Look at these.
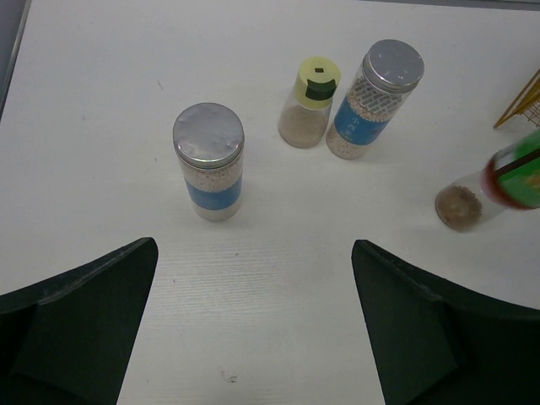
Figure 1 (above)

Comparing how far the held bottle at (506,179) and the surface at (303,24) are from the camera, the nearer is the held bottle at (506,179).
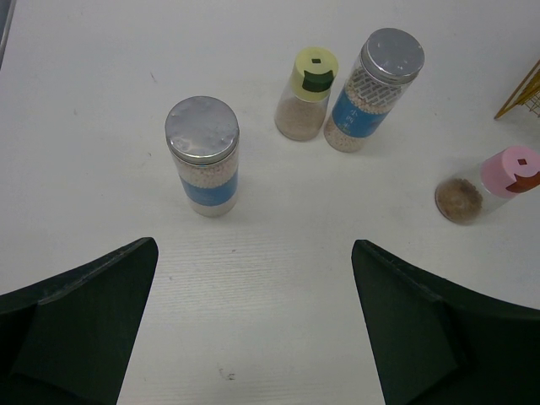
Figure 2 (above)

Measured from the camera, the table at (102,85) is 42.6 cm away.
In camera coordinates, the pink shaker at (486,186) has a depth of 34.5 cm.
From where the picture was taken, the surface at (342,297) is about 36.6 cm away.
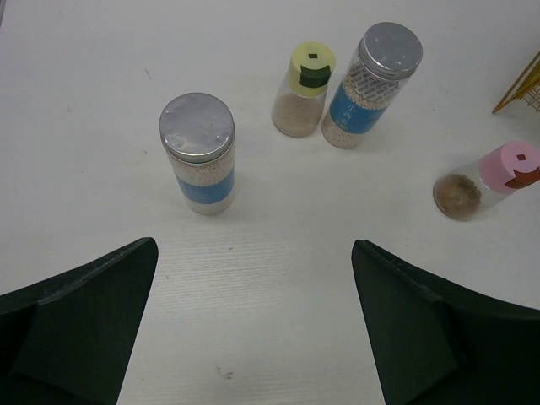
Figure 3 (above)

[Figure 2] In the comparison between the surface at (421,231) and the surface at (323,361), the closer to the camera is the surface at (323,361).
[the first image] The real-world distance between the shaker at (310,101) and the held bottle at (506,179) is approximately 21.3 cm.
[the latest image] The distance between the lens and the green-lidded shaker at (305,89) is 34.4 cm.
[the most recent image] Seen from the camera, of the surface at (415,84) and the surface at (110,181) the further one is the surface at (415,84).
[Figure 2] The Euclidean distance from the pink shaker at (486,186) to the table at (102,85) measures 47.4 cm.
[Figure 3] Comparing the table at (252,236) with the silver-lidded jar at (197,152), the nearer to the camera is the silver-lidded jar.
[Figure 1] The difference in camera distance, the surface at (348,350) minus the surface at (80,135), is -5.9 cm.
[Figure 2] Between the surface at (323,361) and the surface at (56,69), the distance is 48.7 cm.
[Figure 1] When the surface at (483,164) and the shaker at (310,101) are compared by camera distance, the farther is the surface at (483,164).
